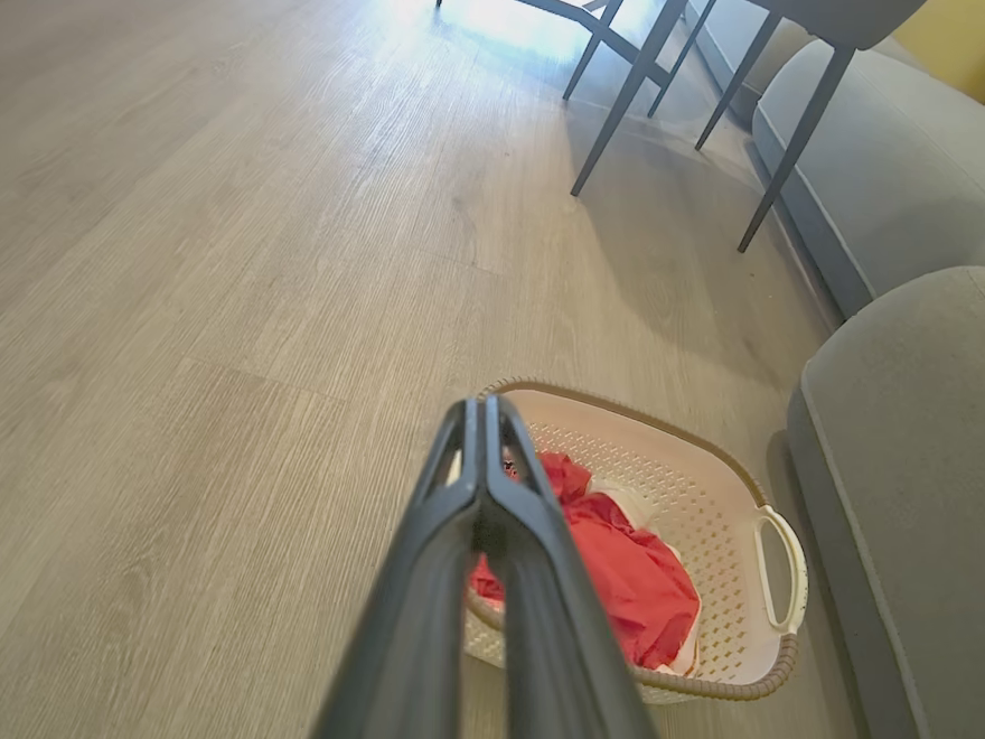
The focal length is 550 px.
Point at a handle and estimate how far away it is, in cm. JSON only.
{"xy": [770, 515], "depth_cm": 49.5}
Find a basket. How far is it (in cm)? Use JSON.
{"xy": [705, 510], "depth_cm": 55.5}
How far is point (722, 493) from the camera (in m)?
0.542
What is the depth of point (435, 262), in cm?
85.7
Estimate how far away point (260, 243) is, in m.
0.768
